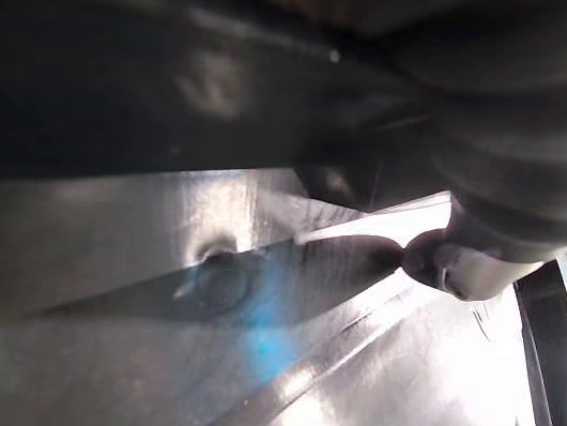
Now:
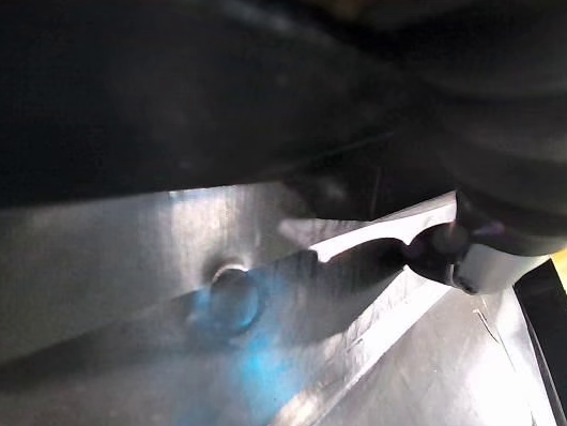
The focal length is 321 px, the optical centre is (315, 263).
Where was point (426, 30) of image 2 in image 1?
on the gripper
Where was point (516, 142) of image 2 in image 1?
on the gripper
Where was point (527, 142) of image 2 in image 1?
on the gripper
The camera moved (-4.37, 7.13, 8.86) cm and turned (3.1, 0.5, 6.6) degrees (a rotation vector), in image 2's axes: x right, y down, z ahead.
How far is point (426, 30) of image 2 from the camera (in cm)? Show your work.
Same point in image 1: it moves with the camera, so can't triangulate
Depth ~ 4.1 cm
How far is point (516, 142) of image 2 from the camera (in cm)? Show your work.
Same point in image 1: it moves with the camera, so can't triangulate
Depth ~ 4.4 cm
